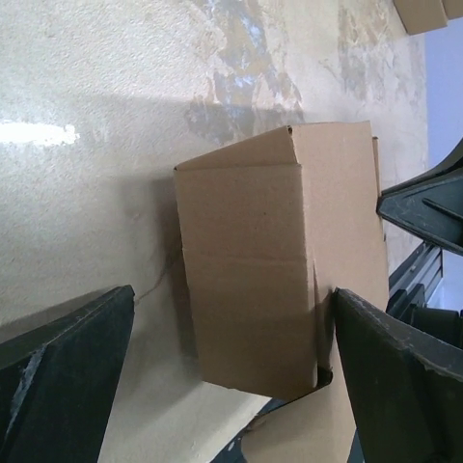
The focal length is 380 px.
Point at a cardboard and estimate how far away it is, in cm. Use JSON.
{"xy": [282, 227], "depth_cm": 12.5}
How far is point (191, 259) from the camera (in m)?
0.15
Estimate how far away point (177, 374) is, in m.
0.18
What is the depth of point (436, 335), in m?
0.47
